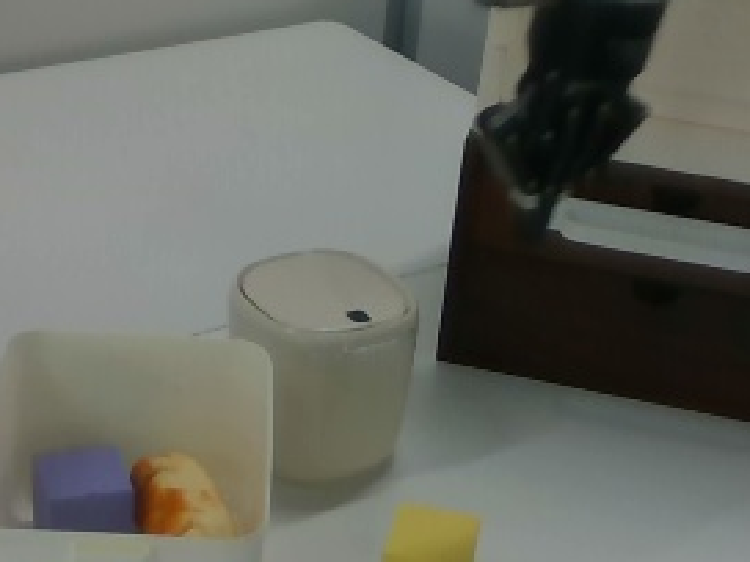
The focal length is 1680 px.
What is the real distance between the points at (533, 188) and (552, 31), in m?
0.110
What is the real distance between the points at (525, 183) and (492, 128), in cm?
5.0
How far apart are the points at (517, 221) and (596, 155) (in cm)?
6.5
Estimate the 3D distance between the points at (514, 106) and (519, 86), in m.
0.013
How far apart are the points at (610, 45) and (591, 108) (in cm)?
6.5
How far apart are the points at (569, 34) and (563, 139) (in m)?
0.073
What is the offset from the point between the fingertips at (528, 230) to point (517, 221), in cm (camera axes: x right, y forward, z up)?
-0.8, -1.6, 0.3
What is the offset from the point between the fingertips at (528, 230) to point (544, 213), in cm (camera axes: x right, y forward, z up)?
0.9, -1.4, 0.9
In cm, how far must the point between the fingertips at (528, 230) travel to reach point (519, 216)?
2.2
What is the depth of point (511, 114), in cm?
99.6
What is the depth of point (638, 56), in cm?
97.8
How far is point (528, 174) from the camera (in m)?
1.028
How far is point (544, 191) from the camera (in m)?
1.049
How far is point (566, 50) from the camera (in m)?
0.972
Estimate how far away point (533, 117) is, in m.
1.005
